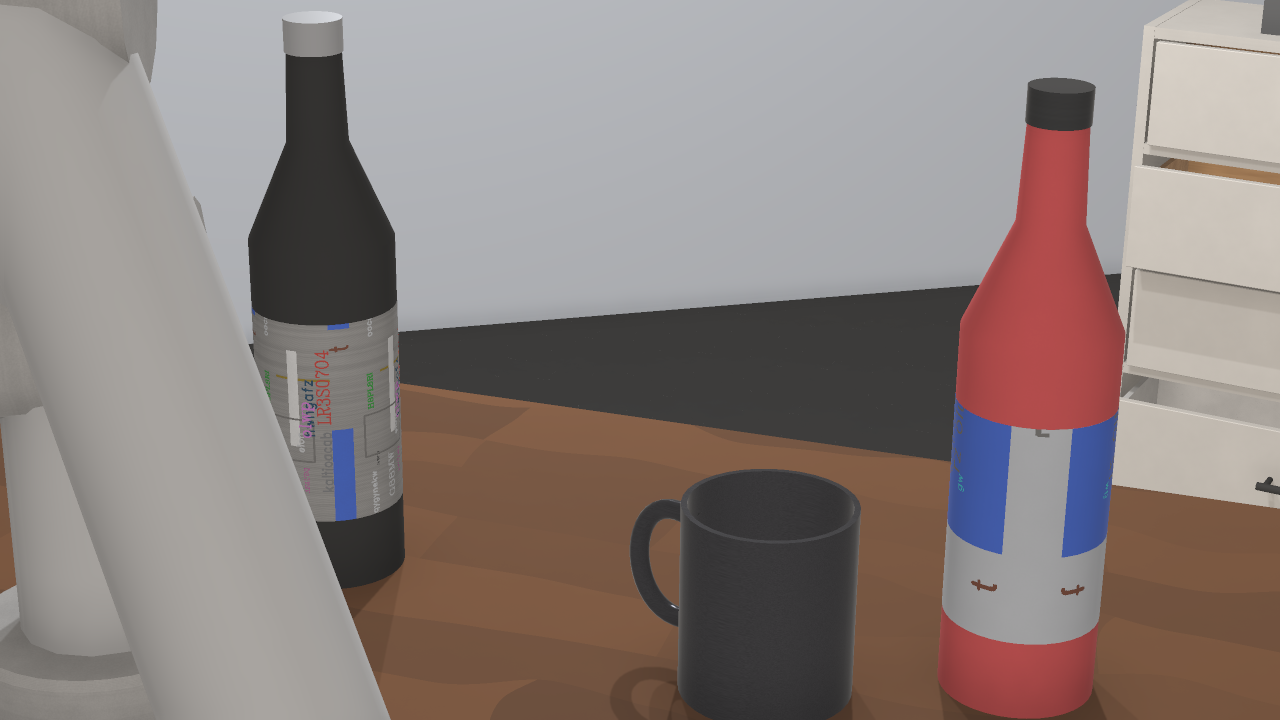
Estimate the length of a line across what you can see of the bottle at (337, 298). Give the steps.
True span: about 7.4 cm
Edges: (251, 303), (396, 296)
Span in pixels = sqrt((396 - 251)^2 + (303 - 296)^2) = 145 px
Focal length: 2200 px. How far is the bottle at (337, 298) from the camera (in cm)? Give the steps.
Distance from the camera = focal length * true span / span in pixels = 2200 * 7.4 / 145 = 112.3 cm
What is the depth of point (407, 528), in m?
1.248
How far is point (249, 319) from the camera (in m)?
4.031
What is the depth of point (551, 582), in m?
1.186
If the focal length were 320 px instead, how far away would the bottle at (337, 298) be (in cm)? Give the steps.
Distance from the camera = focal length * true span / span in pixels = 320 * 7.4 / 145 = 16.3 cm
